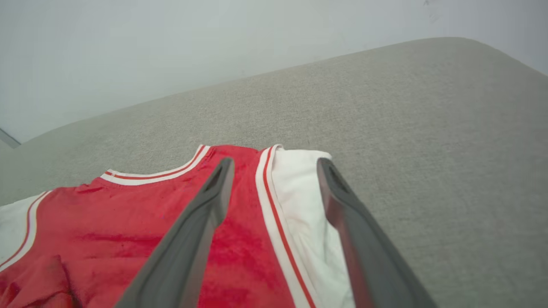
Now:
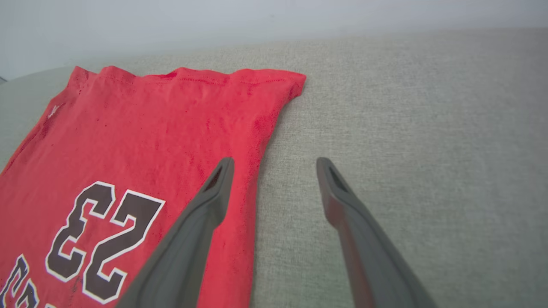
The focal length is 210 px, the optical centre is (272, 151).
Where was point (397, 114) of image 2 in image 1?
[307, 86]
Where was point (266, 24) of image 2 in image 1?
[241, 77]
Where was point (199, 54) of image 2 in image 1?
[196, 89]
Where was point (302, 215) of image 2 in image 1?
[256, 131]
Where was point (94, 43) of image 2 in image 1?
[117, 106]
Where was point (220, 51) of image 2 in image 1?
[209, 85]
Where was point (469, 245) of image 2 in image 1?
[342, 122]
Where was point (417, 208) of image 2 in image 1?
[315, 116]
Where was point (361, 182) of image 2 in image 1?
[287, 113]
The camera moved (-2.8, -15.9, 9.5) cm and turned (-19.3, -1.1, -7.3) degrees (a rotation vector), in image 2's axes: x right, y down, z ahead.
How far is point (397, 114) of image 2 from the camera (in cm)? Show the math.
Match in image 1: (307, 86)
Lens distortion: small
With the camera's turn undone = (307, 86) rotated by (19.3, 1.1, 7.3) degrees = (333, 2)
Disparity in y = 2 - 114 = -112 px
Pixels from centre = 2 - 151 = -149 px
Depth = (focal length * move down - pixels from centre * move ahead) / disparity = (210 * (-15.9) - (-149) * 9.5) / (-112) = (-3339 - (-1415.5)) / (-112) = -1923.5 / (-112) = 17.2 cm
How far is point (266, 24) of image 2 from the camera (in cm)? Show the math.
Match in image 1: (241, 77)
Lens distortion: small
With the camera's turn undone = (241, 77) rotated by (19.3, 1.1, 7.3) degrees = (256, -21)
Disparity in y = -21 - 24 = -45 px
Pixels from centre = -21 - 151 = -172 px
Depth = (focal length * move down - pixels from centre * move ahead) / disparity = (210 * (-15.9) - (-172) * 9.5) / (-45) = (-3339 - (-1634)) / (-45) = -1705 / (-45) = 37.9 cm
